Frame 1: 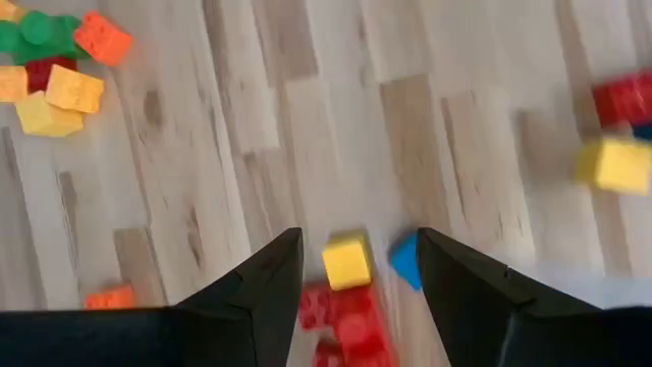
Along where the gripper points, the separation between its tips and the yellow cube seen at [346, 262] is eleven centimetres.
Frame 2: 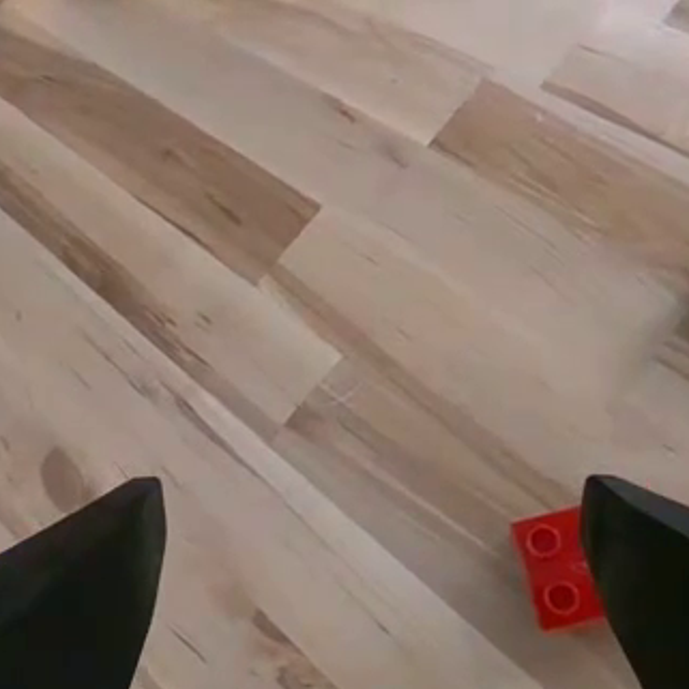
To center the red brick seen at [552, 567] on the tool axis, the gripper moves six centimetres to the right and six centimetres down.
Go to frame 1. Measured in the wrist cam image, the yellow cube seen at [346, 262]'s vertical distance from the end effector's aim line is eight centimetres down.
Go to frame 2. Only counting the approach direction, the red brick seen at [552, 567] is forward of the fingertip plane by seven centimetres.
